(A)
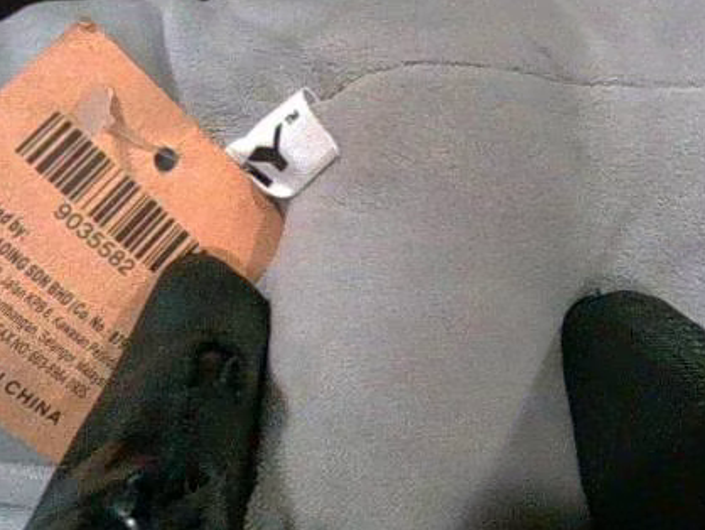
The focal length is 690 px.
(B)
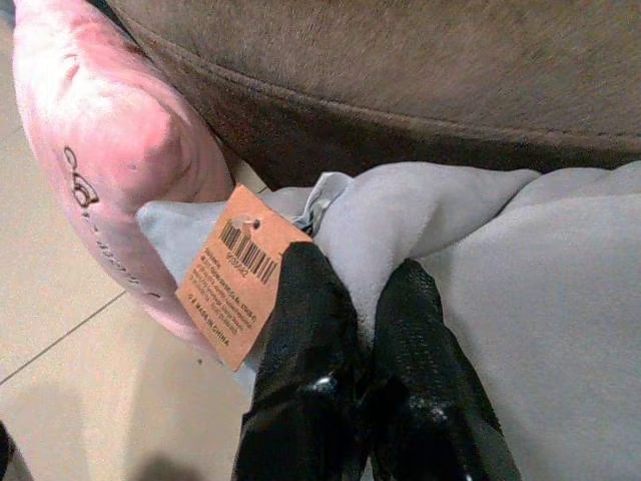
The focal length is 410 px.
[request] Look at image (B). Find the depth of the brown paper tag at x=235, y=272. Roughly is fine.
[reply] 12 centimeters
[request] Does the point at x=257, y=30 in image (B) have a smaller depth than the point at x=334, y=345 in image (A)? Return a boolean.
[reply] False
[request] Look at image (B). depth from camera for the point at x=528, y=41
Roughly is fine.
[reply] 13 centimeters
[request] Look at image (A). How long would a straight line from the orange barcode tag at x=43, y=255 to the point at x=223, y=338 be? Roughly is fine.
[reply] 3 centimeters
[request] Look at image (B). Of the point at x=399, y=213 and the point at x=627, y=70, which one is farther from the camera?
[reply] The point at x=627, y=70
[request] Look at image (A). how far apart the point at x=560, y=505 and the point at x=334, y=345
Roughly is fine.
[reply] 4 centimeters
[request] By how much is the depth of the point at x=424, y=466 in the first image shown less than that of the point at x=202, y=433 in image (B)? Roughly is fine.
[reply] 42 centimeters
